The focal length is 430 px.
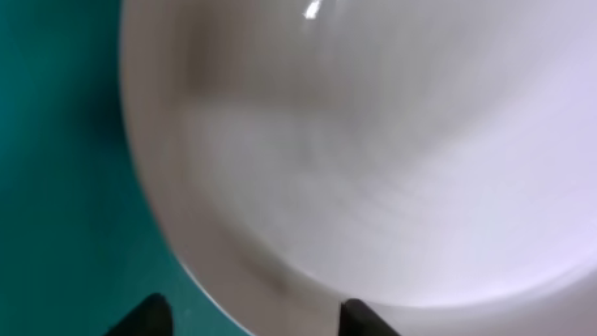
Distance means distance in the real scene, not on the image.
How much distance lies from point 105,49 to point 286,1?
4.9 cm

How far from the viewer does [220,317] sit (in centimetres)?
14.0

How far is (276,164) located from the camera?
0.382ft

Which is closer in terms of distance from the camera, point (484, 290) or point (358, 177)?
point (358, 177)

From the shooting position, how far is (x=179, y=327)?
0.138 metres

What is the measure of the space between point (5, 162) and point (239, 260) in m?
0.072

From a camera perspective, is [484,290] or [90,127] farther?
[484,290]

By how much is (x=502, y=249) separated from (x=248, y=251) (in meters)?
0.080

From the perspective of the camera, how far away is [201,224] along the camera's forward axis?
0.376 feet

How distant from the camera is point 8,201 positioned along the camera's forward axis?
115 millimetres

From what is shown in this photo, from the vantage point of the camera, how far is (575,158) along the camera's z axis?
5.10 inches

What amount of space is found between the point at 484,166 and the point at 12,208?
0.138 meters

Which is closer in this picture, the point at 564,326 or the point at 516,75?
the point at 516,75

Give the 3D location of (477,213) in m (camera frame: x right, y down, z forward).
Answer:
(0.053, 0.014, 0.133)

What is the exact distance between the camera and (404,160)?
0.404 ft

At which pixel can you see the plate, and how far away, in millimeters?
(426, 126), 120 millimeters

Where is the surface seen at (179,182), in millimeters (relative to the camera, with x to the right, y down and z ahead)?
(-32, 4, 110)

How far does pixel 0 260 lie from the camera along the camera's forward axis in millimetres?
121
